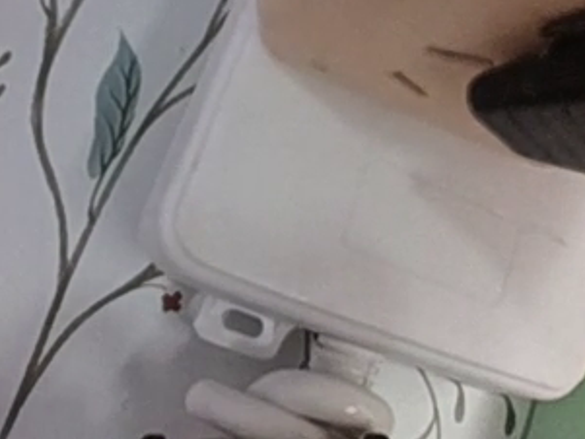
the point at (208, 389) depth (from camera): 10 cm
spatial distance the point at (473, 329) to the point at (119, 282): 6 cm
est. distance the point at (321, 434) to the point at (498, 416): 5 cm
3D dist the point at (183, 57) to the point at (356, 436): 8 cm
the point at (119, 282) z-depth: 12 cm
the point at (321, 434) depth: 10 cm
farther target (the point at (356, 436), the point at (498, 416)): the point at (498, 416)
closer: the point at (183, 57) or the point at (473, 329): the point at (473, 329)
